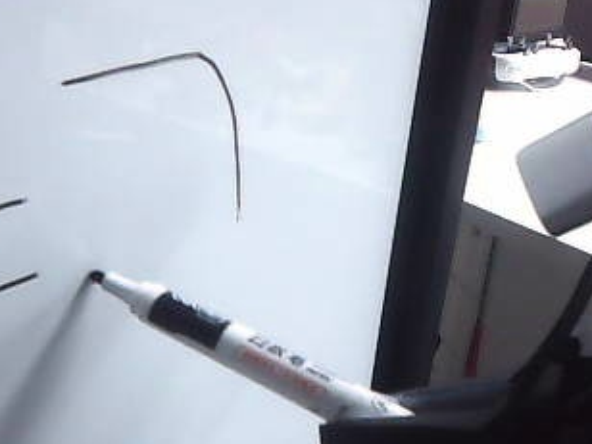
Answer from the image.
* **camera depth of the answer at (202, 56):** 32.7 centimetres
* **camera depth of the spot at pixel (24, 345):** 30.8 centimetres
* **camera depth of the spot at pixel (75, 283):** 31.6 centimetres
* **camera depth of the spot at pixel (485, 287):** 138.2 centimetres
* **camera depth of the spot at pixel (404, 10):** 40.7 centimetres
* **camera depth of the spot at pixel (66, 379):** 32.7 centimetres
